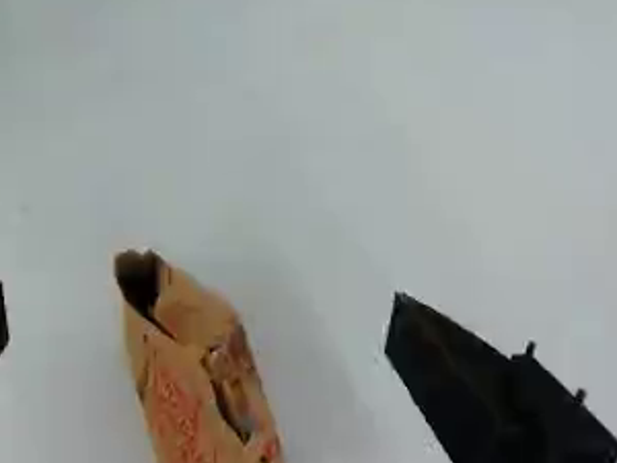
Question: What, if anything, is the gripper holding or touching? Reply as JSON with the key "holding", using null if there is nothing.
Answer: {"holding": null}

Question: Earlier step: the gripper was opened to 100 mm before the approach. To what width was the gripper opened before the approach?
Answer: The gripper was opened to 100 mm.

Question: State how much farther from the camera the spot located at (506, 91) is than the spot located at (216, 431). (Unit: millimetres) Just the number.
Answer: 557

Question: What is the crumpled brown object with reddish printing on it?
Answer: A paper bag

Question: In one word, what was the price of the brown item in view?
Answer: Unknown

Question: How far is the surface at (235, 87) from me, looking through this camera in millimetres? Just the number.
Answer: 1004

Question: Please tell me the depth of the surface at (453, 398) as seen from the camera. (Unit: millimetres) Just the number.
Answer: 162

Question: Would you say the surface at (124, 116) is behind the surface at (562, 116), depth-wise, from the camera's view? True or false?
Answer: false

